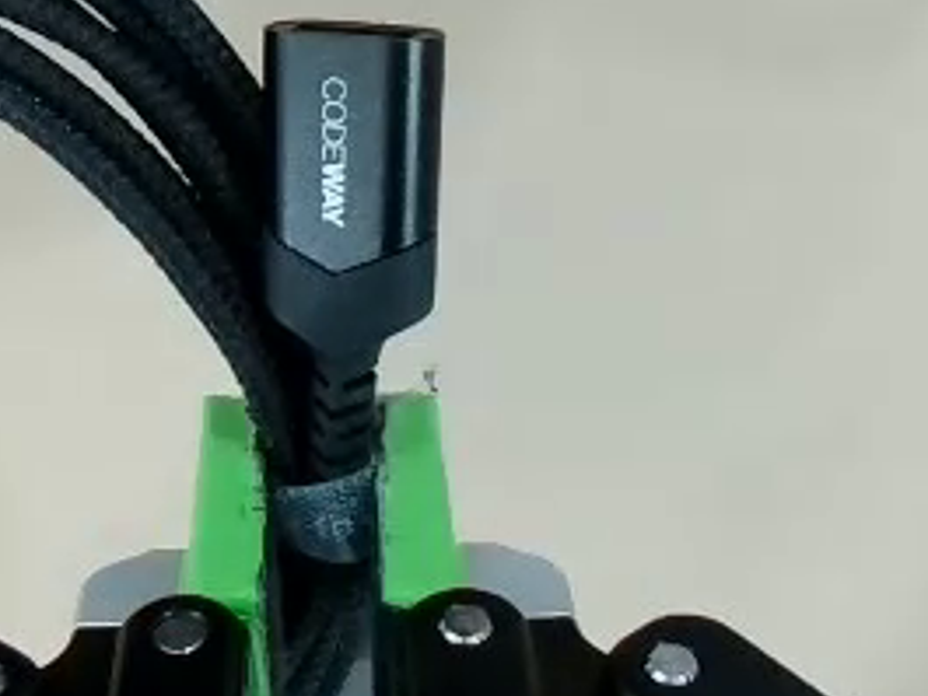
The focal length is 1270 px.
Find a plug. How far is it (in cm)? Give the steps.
Position in the image: (355, 89)
Edges: (264, 250), (435, 253)
Apparent span = √((435 − 264)² + (253 − 250)²) = 171 px
True span ≈ 1.8 cm
Depth = focal length × true span ÷ apparent span = 1270 × 1.8 ÷ 171 = 13.4 cm
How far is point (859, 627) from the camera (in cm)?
35.5
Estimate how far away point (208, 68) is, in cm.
13.6
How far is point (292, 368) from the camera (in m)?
0.143
